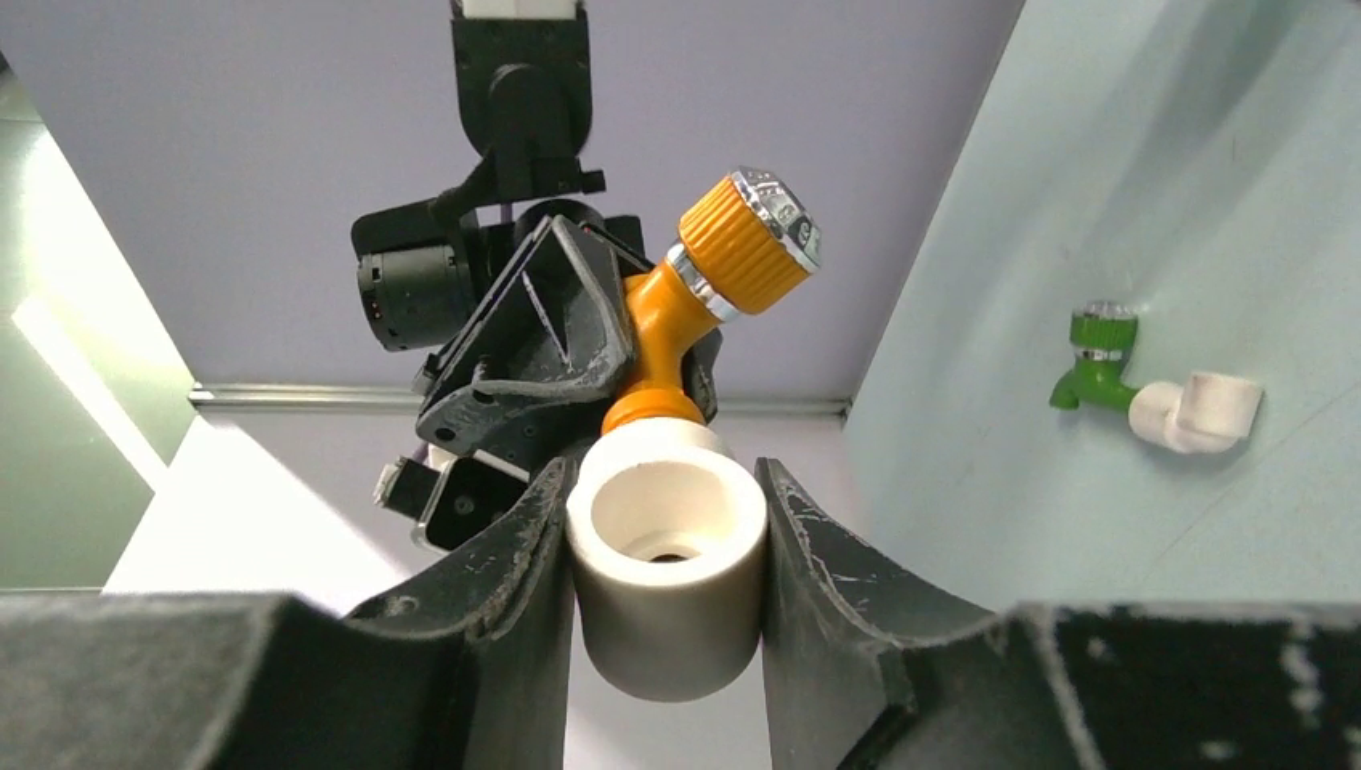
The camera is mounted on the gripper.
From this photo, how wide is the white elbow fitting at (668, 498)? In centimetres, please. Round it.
Looks like 3 cm.
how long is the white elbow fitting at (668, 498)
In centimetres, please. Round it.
Roughly 5 cm.
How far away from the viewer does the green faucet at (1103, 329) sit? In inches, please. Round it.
Maybe 18 in.
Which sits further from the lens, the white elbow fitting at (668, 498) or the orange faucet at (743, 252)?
The orange faucet is the more distant one.
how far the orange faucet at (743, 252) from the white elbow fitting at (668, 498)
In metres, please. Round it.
I'd say 0.08 m.
